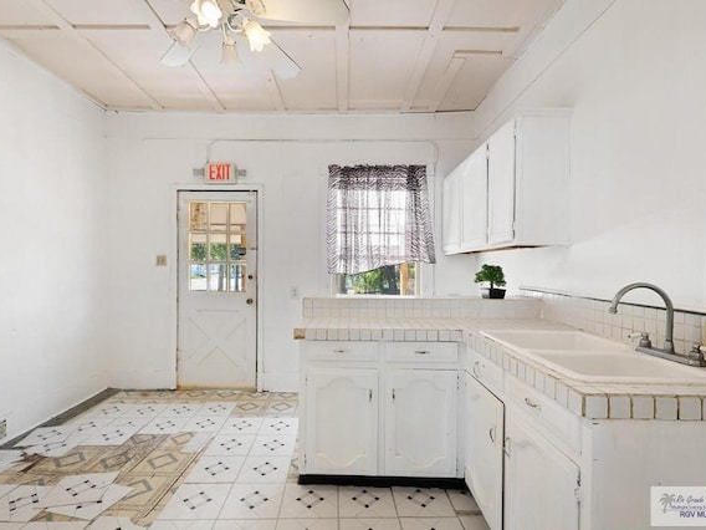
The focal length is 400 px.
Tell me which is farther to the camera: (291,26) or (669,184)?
(291,26)

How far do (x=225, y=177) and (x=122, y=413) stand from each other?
2287 millimetres

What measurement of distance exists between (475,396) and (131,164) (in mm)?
3789

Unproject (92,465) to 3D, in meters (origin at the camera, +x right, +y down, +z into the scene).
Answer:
(-1.62, 1.24, 2.47)

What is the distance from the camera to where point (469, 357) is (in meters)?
2.14

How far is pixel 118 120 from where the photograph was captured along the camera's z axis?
3949 mm

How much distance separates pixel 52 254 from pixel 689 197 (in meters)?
4.05

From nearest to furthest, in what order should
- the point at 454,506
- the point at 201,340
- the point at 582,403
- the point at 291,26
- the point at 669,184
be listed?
1. the point at 582,403
2. the point at 669,184
3. the point at 454,506
4. the point at 291,26
5. the point at 201,340

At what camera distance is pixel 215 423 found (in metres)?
3.15

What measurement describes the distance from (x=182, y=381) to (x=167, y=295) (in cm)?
86

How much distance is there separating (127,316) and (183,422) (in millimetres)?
1398

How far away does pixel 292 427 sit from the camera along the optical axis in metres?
3.11

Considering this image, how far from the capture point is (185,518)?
2004 mm

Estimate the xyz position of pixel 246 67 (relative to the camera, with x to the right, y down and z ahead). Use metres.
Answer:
(-0.79, -1.47, 2.98)

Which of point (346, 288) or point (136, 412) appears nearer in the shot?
point (136, 412)

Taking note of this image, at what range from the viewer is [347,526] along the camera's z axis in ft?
6.41

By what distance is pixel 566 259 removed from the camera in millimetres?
2368

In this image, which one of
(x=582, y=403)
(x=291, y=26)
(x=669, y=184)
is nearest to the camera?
(x=582, y=403)

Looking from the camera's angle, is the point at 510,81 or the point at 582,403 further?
the point at 510,81

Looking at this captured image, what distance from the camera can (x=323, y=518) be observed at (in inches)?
79.5

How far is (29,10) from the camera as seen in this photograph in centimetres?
239

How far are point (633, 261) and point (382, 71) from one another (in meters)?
2.25

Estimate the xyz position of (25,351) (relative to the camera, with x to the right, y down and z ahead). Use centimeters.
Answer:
(-239, 63, 289)
